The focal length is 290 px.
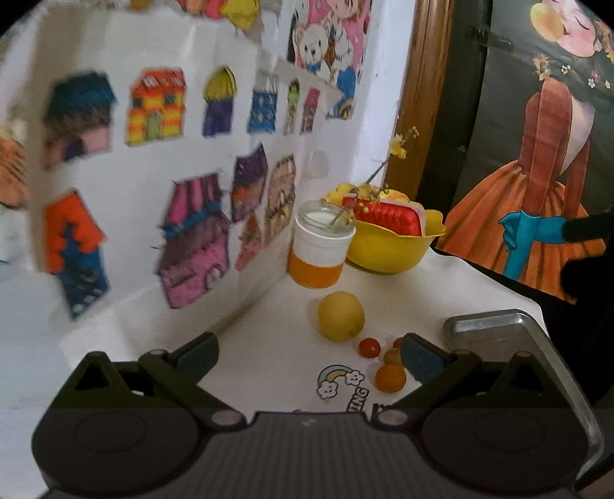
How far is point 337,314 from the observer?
307 millimetres

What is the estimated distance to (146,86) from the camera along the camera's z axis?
0.119m

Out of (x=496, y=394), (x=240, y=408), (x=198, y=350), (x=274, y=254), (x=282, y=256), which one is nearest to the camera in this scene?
(x=496, y=394)

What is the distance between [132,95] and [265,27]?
14.2cm

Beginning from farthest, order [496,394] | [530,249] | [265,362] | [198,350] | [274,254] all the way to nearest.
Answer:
[530,249] > [274,254] > [265,362] > [198,350] > [496,394]

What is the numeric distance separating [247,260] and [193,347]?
0.181m

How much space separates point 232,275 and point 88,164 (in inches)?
6.97

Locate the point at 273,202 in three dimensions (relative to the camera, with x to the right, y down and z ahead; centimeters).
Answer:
(-3.9, -7.1, 31.0)

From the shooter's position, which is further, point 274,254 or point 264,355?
point 274,254

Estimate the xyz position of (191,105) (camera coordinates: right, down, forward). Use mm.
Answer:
(-77, -105, 152)

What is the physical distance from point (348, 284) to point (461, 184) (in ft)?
1.668

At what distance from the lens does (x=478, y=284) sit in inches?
19.44

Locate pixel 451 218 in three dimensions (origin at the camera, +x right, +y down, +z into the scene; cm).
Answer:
(41.0, -13.9, 74.0)

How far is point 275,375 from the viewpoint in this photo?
0.273m

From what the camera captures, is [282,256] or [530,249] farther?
[530,249]

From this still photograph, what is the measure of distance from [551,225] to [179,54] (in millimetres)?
922

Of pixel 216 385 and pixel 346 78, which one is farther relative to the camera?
pixel 346 78

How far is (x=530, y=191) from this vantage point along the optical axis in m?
0.594

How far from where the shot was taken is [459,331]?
36.4cm

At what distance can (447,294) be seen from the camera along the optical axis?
17.67 inches

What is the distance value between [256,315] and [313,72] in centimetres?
30.7

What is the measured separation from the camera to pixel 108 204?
0.438 feet

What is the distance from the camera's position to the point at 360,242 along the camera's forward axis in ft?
1.384
